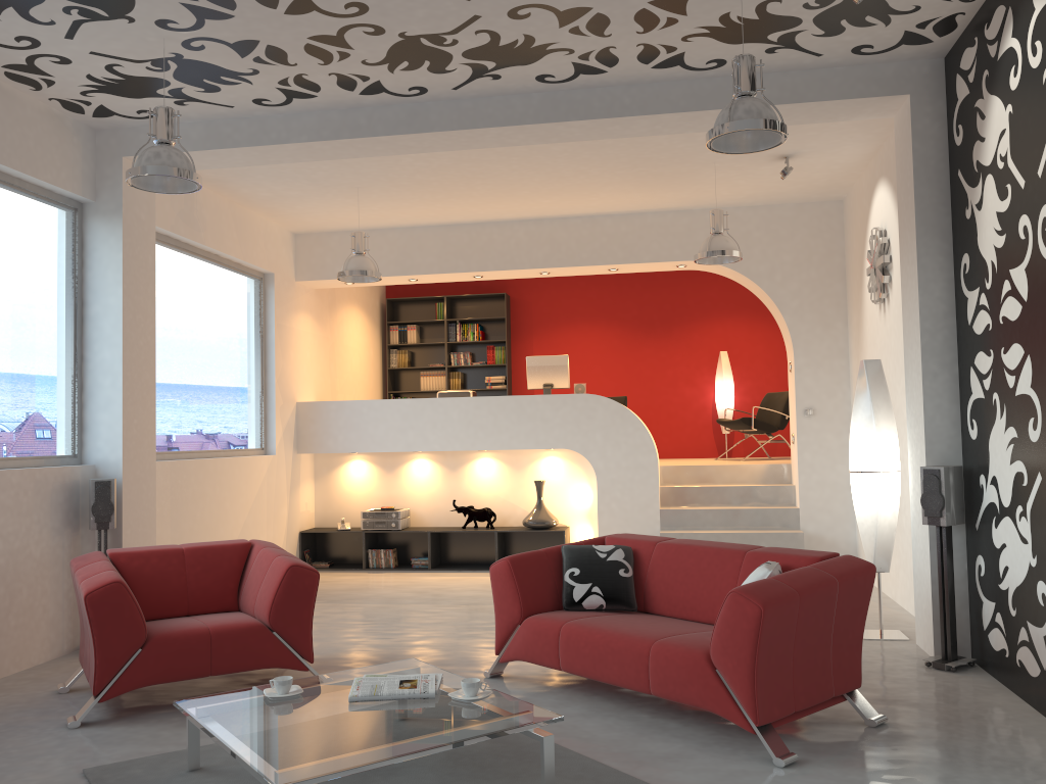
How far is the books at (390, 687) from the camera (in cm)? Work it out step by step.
Edges: (351, 688), (440, 684)
Physical span: about 36.7 cm
Apparent span = sqrt((440 - 351)^2 + (688 - 684)^2) = 89 px
Focal length: about 910 px
Distance = focal length * physical span / apparent span = 910 * 36.7 / 89 = 375.2 cm
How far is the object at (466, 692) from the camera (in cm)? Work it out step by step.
Edges: (448, 693), (491, 693)
Physical span: about 17.4 cm
Apparent span = 491 - 448 = 43 px
Distance = focal length * physical span / apparent span = 910 * 17.4 / 43 = 368.2 cm
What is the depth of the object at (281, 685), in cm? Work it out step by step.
Edges: (263, 694), (303, 689)
Physical span: about 16.3 cm
Apparent span = sqrt((303 - 263)^2 + (694 - 689)^2) = 40 px
Distance = focal length * physical span / apparent span = 910 * 16.3 / 40 = 370.8 cm
